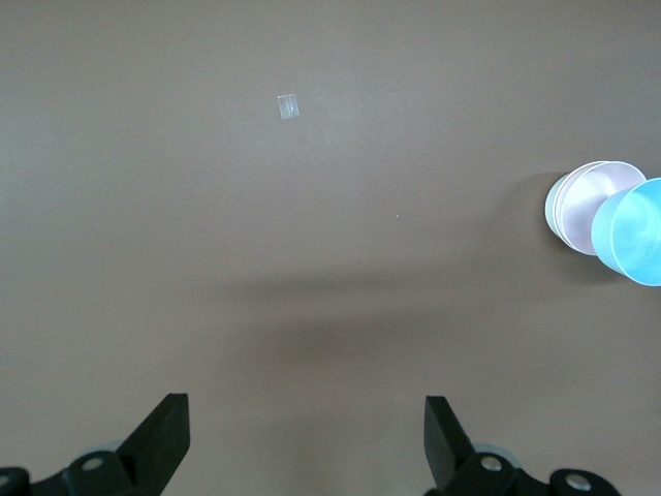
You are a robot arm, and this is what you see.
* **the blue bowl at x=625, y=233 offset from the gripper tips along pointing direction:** 281 mm.
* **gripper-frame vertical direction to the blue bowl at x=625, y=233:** Up.
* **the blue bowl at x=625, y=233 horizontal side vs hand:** Right.
